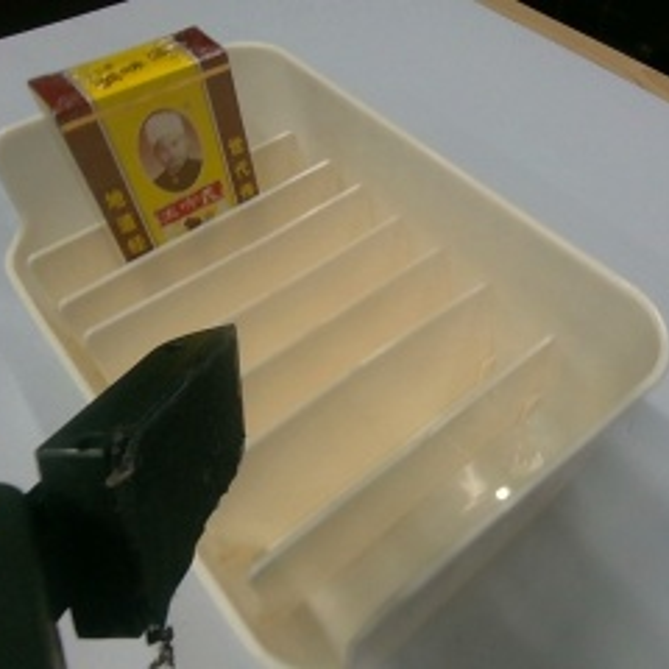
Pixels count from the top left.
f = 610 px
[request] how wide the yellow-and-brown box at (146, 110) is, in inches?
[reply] 2 inches
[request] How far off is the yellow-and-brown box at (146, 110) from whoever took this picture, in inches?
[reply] 8 inches
